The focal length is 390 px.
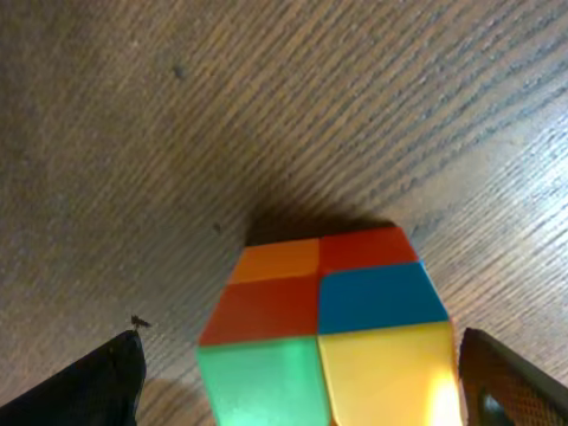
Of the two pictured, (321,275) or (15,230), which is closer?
(321,275)

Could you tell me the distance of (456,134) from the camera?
10.6 cm

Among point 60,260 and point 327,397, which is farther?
point 60,260

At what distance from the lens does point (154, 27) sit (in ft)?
0.346

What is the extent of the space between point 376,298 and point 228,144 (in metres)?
0.062

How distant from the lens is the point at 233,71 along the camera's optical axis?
10.7 cm

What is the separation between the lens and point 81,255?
13.0cm

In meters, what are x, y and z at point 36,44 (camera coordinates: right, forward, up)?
(-0.071, 0.110, 0.048)

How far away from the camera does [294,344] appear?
0.073m

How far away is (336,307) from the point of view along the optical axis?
80mm

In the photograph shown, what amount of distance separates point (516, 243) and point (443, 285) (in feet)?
0.082

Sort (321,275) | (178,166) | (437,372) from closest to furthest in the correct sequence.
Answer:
(437,372) → (321,275) → (178,166)

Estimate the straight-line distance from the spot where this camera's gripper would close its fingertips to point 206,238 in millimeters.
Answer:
47

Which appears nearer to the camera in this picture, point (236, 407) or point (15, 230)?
point (236, 407)

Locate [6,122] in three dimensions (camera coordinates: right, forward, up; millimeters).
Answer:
(-85, 118, 28)

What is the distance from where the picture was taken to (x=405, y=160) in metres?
0.109

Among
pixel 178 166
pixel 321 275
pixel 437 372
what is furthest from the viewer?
pixel 178 166

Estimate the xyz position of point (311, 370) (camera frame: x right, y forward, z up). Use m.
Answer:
(0.005, 0.074, -0.030)

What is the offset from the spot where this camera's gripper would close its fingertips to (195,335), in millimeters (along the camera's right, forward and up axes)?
(-33, 40, -8)

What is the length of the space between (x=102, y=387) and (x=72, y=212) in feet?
0.224

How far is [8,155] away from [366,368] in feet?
0.403

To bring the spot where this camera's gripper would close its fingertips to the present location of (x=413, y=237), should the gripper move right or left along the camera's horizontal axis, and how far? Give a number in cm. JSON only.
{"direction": "right", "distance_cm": 3.8}

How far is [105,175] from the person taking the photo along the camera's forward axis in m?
0.120

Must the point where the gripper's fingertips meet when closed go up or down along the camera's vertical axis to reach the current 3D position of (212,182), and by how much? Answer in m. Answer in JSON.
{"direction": "up", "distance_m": 0.044}

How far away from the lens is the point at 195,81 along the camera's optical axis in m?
0.109

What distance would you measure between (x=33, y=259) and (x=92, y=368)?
0.078 metres

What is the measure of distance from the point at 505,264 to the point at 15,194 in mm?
157
